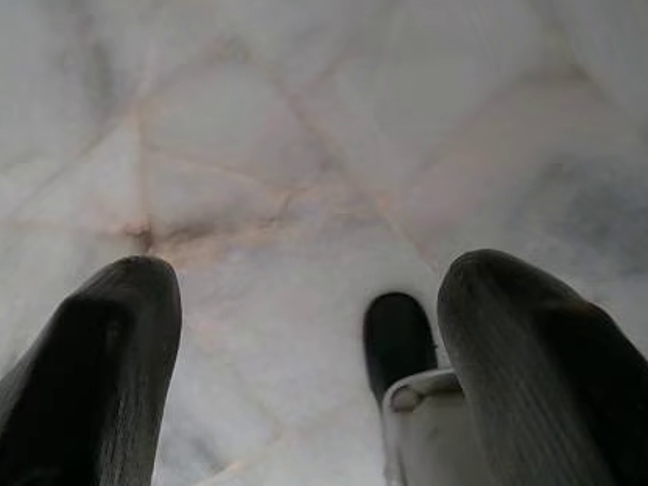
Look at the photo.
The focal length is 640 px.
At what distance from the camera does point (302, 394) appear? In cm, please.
68.1 centimetres
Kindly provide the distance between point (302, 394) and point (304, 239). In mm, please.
167 millimetres
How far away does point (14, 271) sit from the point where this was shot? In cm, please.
71.1 centimetres
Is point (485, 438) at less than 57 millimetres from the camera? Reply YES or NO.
NO
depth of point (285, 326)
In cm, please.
68.5 centimetres
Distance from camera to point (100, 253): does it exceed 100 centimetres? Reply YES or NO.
NO
